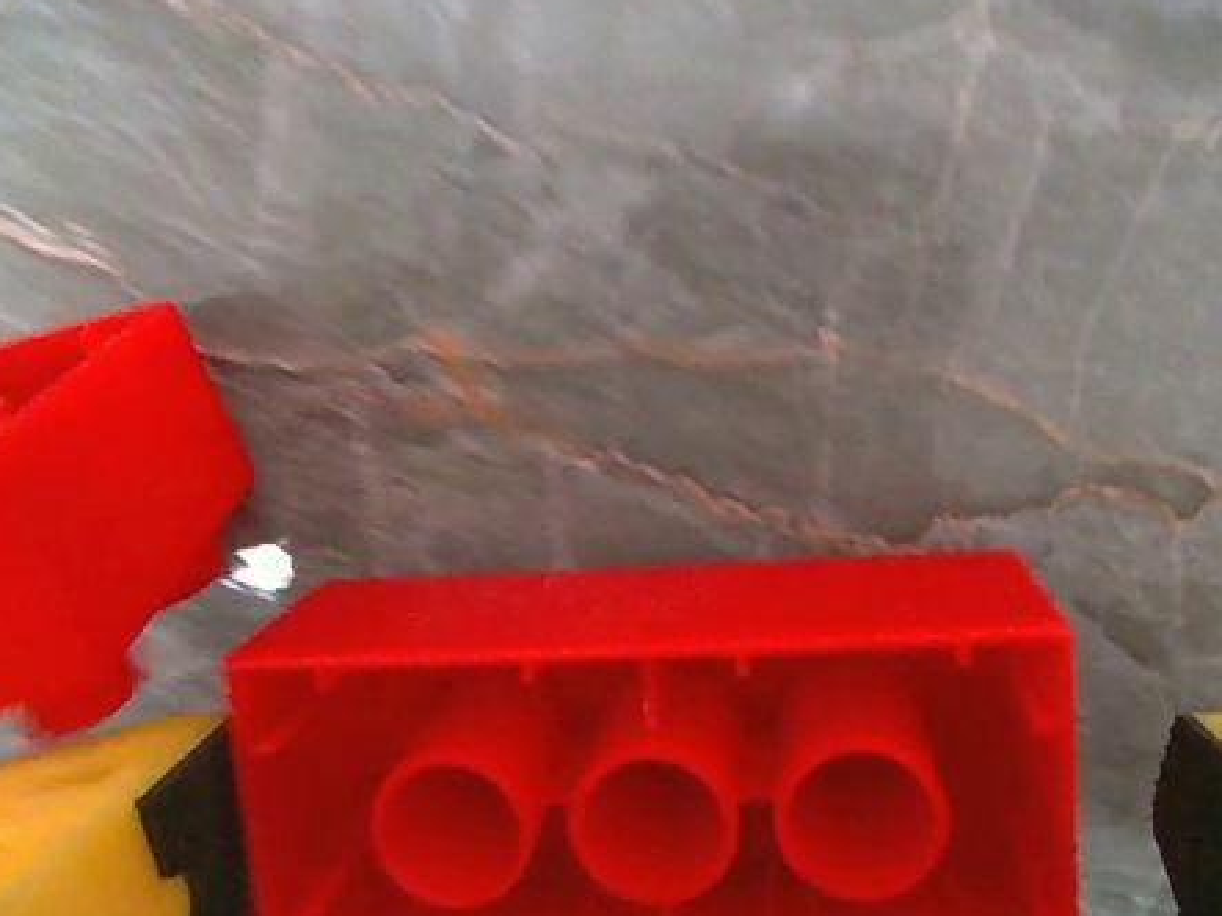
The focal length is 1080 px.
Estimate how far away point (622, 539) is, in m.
0.103
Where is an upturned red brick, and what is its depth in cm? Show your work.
Location: (655, 795)
Edge pixels: (246, 806), (1073, 789)
Size in the image = √((1073 − 246)² + (806 − 789)²) = 827 px
Physical size ≈ 6.1 cm
Distance from the camera = focal length × physical size / size in the image = 1080 × 6.1 / 827 = 8.0 cm
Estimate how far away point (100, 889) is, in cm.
7.0
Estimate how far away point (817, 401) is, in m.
0.099
